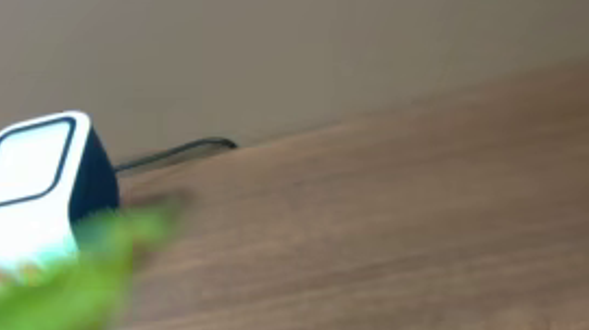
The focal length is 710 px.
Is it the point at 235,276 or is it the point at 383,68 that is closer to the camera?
the point at 235,276

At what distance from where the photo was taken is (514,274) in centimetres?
36.8

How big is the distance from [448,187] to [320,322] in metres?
0.143

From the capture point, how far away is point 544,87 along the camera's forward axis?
1.825 feet

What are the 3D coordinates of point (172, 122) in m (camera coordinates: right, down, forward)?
(-0.104, -0.036, 0.627)

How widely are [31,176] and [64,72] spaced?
0.133m

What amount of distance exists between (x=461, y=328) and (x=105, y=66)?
39.2 centimetres

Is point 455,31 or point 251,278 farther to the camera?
point 455,31

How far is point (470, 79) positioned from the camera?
59.4 centimetres

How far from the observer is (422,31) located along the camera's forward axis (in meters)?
0.578

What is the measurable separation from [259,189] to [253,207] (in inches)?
1.00

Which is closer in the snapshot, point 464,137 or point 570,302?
point 570,302

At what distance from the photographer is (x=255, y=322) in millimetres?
399

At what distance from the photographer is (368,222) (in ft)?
1.505

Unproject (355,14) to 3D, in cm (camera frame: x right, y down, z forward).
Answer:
(5.0, -12.0, 57.6)

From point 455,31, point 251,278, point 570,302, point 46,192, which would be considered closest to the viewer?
point 570,302

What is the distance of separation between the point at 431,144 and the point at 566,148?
0.334 feet

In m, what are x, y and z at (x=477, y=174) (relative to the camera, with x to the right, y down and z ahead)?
(0.124, 0.007, 0.472)

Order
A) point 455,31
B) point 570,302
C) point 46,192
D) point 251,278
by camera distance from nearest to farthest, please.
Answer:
point 570,302 < point 251,278 < point 46,192 < point 455,31

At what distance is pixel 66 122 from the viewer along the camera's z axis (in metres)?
0.543

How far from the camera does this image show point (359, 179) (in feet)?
1.690

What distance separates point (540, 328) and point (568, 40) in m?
0.325

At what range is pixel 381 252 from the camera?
0.424 m
